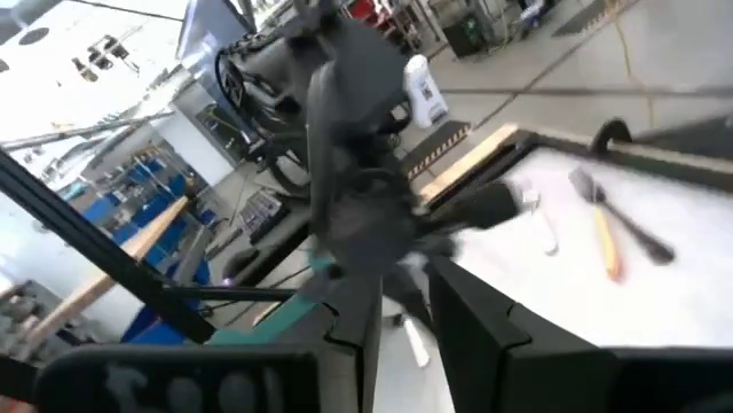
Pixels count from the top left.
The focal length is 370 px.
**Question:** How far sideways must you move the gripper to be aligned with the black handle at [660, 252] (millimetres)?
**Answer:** 311 millimetres to the right

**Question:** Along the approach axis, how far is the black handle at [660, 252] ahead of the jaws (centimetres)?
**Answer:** 27.0 centimetres

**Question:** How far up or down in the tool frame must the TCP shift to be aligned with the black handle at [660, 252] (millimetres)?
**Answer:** 133 millimetres down

